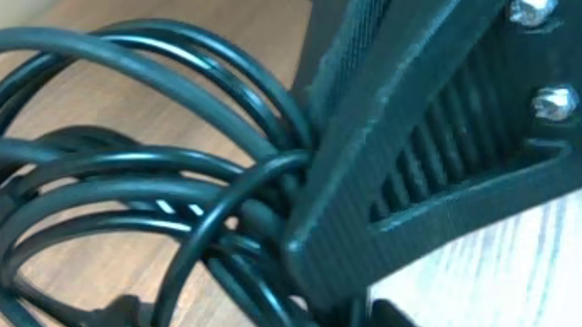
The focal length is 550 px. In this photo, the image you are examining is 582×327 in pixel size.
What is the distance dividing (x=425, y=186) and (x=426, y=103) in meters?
0.017

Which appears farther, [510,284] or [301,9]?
[301,9]

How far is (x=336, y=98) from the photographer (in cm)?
10.2

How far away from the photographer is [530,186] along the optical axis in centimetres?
11.1

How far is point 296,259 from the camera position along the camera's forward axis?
8.7cm

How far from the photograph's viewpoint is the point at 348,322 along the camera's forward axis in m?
0.099

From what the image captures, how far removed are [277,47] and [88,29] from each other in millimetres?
239

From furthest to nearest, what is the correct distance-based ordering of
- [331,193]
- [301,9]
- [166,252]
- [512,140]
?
[301,9]
[166,252]
[512,140]
[331,193]

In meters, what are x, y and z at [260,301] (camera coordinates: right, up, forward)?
(-0.005, -0.024, 0.097)

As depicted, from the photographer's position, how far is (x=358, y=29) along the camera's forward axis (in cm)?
10.6

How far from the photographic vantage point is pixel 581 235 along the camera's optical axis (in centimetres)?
51.1

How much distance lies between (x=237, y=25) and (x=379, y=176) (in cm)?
61.5

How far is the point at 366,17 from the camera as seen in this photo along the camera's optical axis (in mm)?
107

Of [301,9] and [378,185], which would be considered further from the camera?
[301,9]

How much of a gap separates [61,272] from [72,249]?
2.3 cm

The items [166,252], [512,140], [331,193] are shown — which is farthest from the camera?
[166,252]

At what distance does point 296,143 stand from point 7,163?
5.9 cm

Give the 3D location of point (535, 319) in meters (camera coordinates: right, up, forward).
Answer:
(0.197, -0.125, 0.456)

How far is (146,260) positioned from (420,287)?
232 mm

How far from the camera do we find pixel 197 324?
43.4 centimetres

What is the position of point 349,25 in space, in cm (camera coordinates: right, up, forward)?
(1.1, 2.7, 10.6)

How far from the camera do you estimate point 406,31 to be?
0.301ft

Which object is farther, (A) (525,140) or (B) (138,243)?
(B) (138,243)
